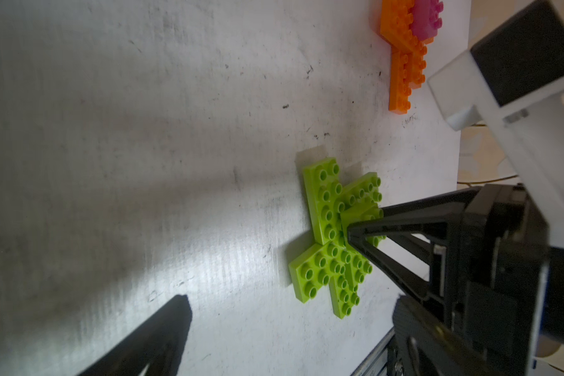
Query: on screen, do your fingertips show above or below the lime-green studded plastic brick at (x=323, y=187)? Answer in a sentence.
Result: The fingertips appear below the lime-green studded plastic brick at (x=323, y=187) in the picture.
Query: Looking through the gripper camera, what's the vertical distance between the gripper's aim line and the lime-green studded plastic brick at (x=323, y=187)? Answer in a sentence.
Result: In the eye-in-hand camera, the up/down gap between the gripper's aim and the lime-green studded plastic brick at (x=323, y=187) is 1.0 centimeters up.
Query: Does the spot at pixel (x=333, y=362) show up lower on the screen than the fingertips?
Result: Yes.
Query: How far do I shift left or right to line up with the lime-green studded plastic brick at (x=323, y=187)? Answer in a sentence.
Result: To be in line with the lime-green studded plastic brick at (x=323, y=187), the fingertips should slide 2.6 centimeters to the right.
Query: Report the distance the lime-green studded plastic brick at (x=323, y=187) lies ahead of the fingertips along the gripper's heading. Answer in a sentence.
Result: The approach depth from the fingertips to the lime-green studded plastic brick at (x=323, y=187) is about 9.2 centimeters.
